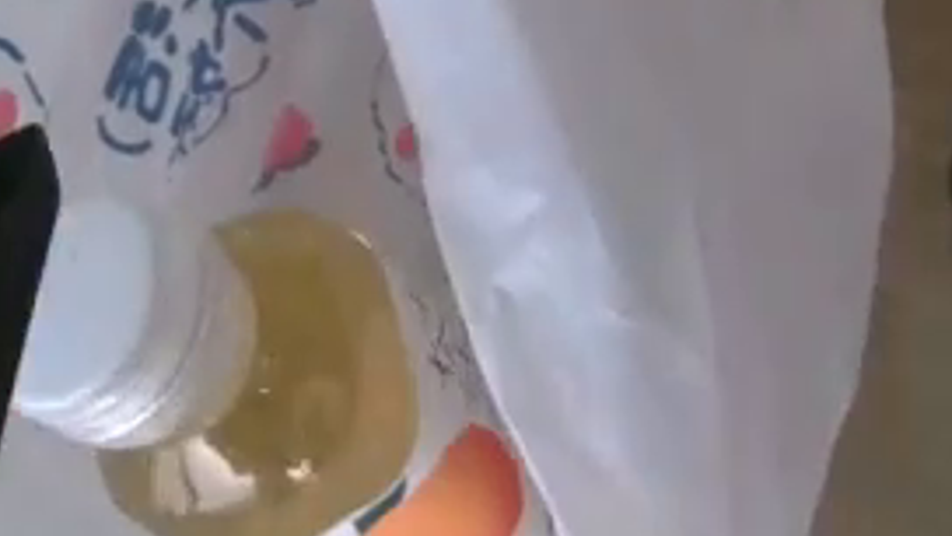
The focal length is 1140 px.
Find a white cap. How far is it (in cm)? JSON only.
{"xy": [145, 313], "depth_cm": 17.0}
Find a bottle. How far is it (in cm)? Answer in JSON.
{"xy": [260, 376], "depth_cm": 19.1}
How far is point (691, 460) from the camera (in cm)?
17.9
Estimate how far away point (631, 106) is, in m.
0.195
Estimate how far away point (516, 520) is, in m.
0.237
